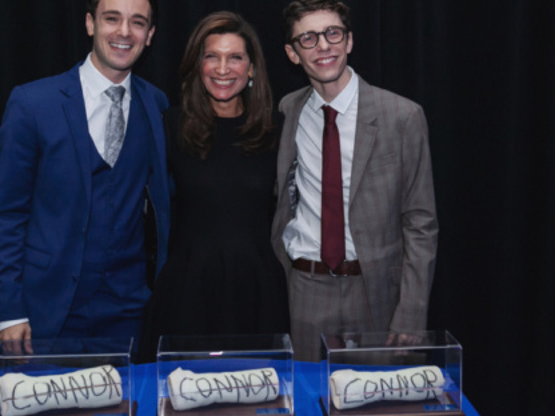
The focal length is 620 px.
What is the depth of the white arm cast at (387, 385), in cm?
124.3
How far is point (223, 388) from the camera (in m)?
1.229
